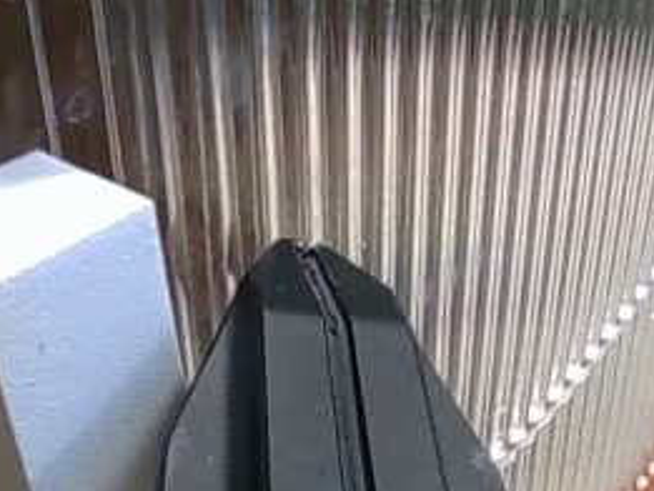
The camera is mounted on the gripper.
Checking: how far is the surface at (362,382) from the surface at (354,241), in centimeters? 5.4 cm
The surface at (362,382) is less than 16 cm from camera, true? yes
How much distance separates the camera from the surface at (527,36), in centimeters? 14.8 cm
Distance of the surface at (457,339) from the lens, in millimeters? 167 mm
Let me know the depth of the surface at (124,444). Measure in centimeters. 8.8 cm
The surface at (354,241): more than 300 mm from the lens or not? no
